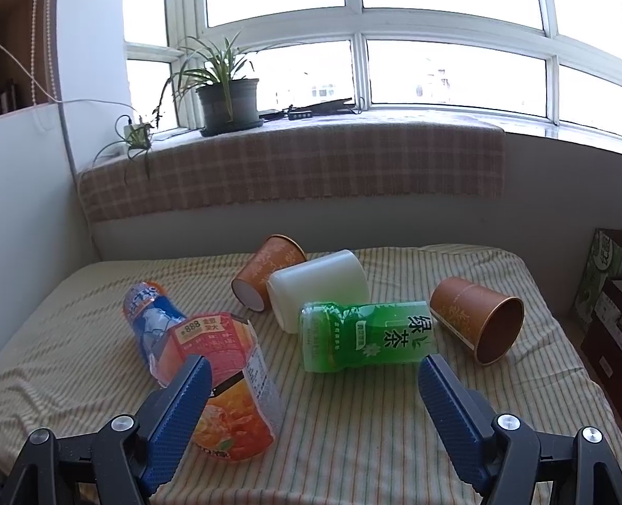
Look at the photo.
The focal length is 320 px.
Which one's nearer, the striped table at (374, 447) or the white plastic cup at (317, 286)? striped table
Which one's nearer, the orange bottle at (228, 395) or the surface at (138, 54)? orange bottle at (228, 395)
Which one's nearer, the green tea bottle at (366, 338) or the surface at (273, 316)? green tea bottle at (366, 338)
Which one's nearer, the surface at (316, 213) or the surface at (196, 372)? surface at (196, 372)
